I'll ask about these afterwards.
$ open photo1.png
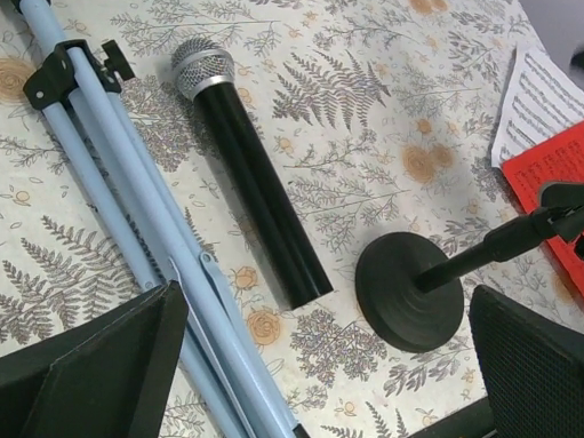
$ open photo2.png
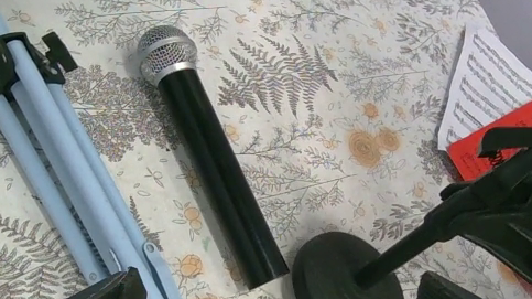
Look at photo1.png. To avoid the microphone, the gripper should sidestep right.
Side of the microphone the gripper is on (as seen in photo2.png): right
